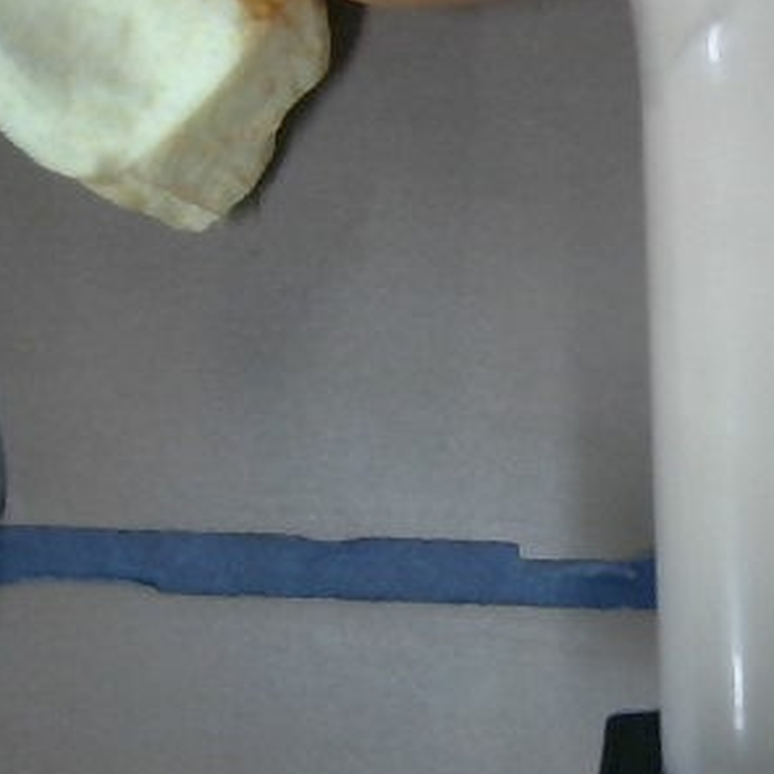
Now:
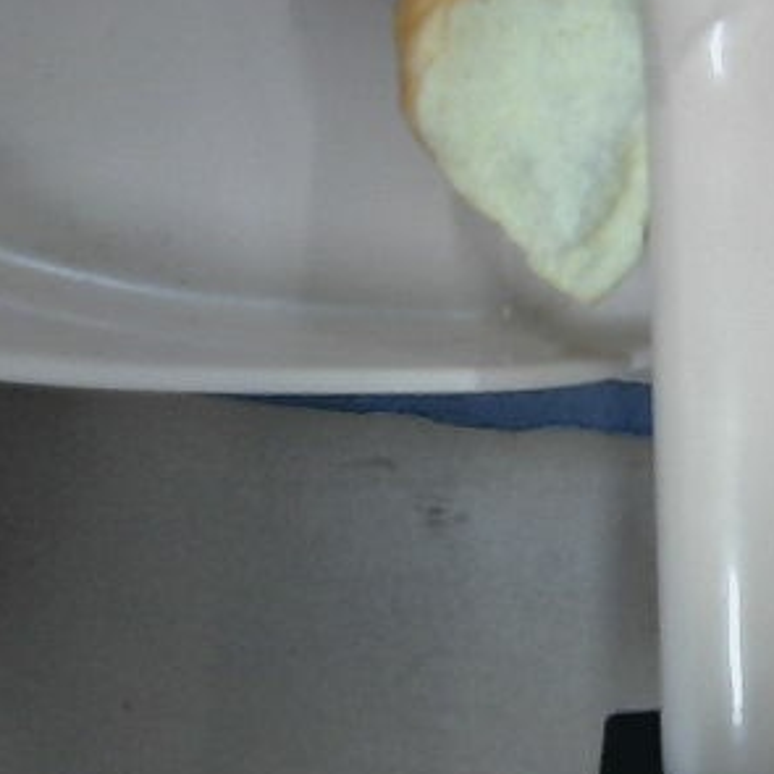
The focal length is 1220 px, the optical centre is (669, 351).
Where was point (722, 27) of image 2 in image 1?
moved
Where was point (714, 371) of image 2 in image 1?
moved
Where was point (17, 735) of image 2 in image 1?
out of view
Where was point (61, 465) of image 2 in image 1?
out of view
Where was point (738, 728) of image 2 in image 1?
moved
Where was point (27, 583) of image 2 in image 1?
out of view
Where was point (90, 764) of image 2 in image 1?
out of view
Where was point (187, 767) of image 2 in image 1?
out of view
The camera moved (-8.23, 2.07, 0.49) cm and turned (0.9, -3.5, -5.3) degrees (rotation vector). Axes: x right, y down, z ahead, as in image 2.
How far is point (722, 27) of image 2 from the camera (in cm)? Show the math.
Match in image 1: it moved, so can't triangulate
Estimated depth ≈ 12.1 cm
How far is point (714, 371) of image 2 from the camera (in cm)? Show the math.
Match in image 1: it moved, so can't triangulate
Estimated depth ≈ 11.9 cm
